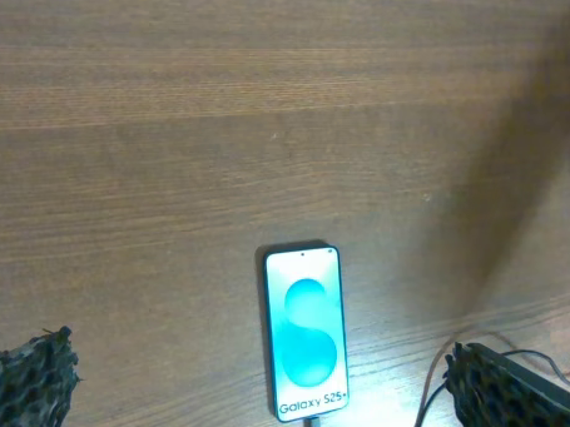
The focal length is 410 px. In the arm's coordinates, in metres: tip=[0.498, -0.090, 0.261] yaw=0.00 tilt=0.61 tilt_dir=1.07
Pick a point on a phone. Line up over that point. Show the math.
Phone: at (301, 271)
Spot straight below the gripper: (168, 277)
Error right in the picture ≈ 0.118 m
Error up in the picture ≈ 0.005 m
Picture right, in the arm's axes = (cos(yaw), sin(yaw)) = (cos(0.00), sin(0.00)) = (1.000, 0.000)
Picture up, in the arm's axes = (-sin(yaw), cos(yaw)) = (0.000, 1.000)
Move = error right · picture right + error up · picture up = 0.118 · (1.000, 0.000) + 0.005 · (0.000, 1.000) = (0.118, 0.005) m
Goal = tip + move = (0.498, -0.090) + (0.118, 0.005) = (0.616, -0.085) m
Distance to move = √(0.118² + 0.005²) = 0.118 m
Lined up already (within 0.02 m)? 0.118 ≥ 0.02, so no
